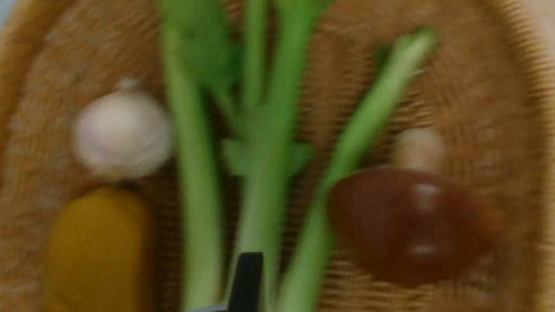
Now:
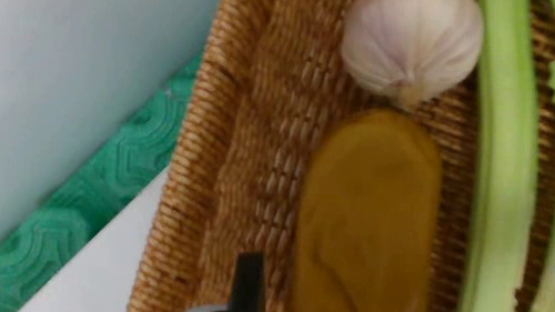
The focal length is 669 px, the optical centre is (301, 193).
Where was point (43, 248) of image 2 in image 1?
out of view
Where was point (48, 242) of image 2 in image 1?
out of view
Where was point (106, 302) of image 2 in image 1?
out of view
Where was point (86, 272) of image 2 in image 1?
out of view
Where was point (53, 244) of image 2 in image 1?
out of view
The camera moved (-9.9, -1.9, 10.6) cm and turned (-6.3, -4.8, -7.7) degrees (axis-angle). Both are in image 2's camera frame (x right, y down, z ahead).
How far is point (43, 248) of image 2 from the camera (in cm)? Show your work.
In image 1: out of view, so can't triangulate
Estimated depth ≈ 52.9 cm
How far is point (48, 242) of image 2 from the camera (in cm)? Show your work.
In image 1: out of view, so can't triangulate
Estimated depth ≈ 53.0 cm
